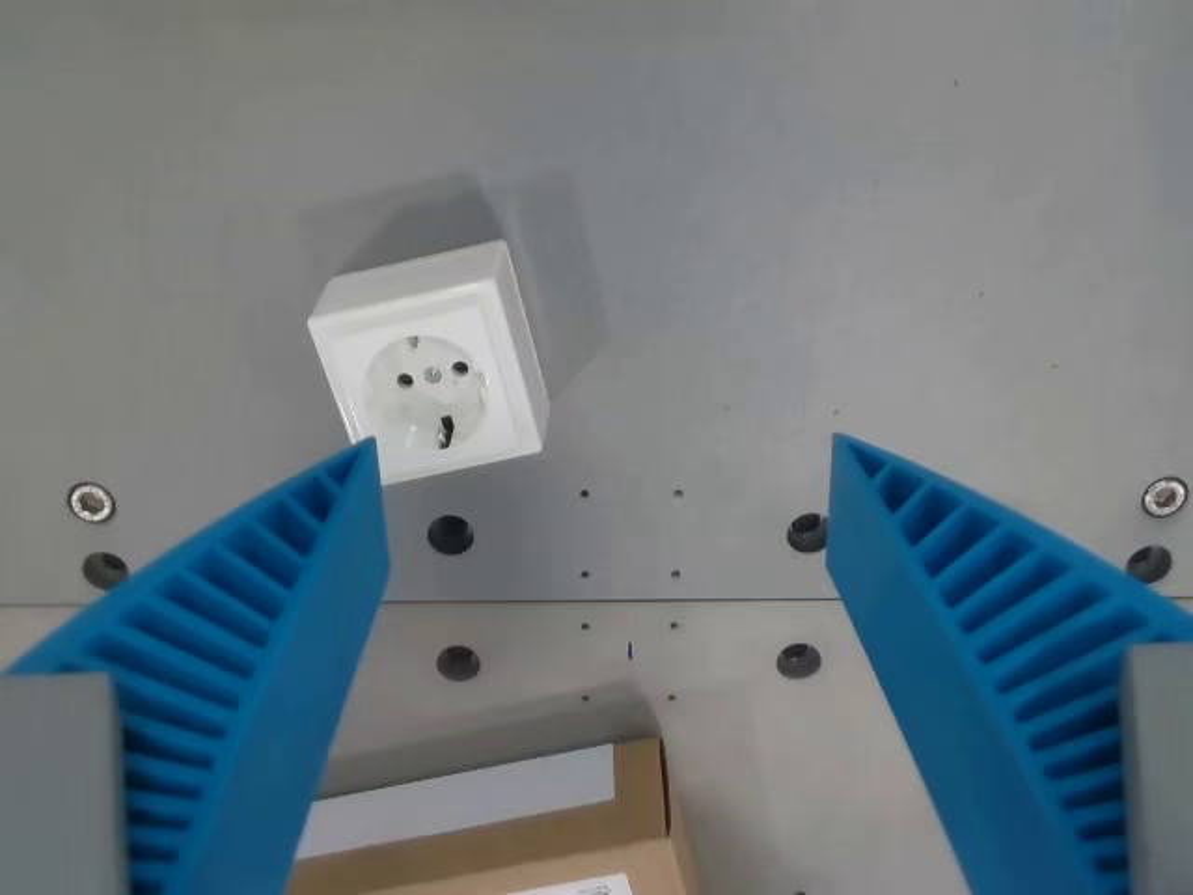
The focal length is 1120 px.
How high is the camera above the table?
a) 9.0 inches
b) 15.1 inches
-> b)
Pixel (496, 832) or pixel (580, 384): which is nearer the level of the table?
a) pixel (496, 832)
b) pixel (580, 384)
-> b)
